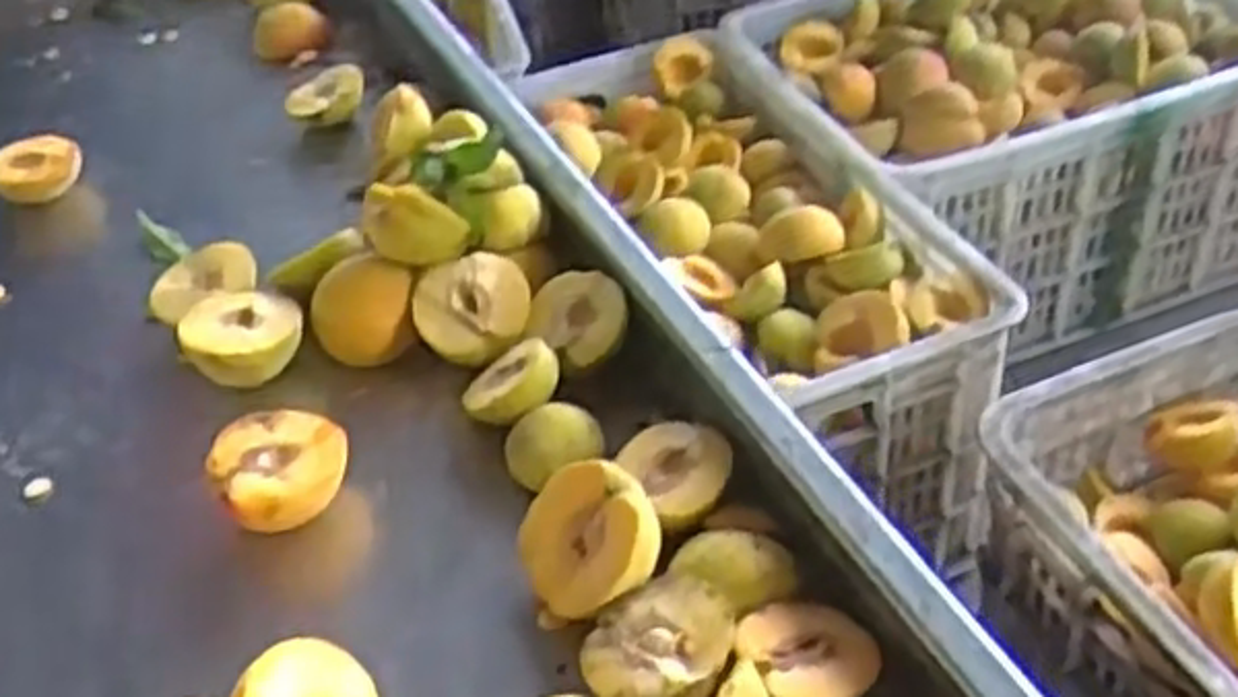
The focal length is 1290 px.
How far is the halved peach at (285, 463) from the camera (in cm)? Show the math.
Edge pixels: (205, 467), (347, 467)
Real size ≈ 7.2 cm
Size in pixels = 347 − 205 = 142 px
Depth = focal length × real size ÷ size in pixels = 1290 × 7.2 ÷ 142 = 65.4 cm
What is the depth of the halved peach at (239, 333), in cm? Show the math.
Edge pixels: (175, 334), (303, 334)
Real size ≈ 7.3 cm
Size in pixels = 303 − 175 = 128 px
Depth = focal length × real size ÷ size in pixels = 1290 × 7.3 ÷ 128 = 73.6 cm
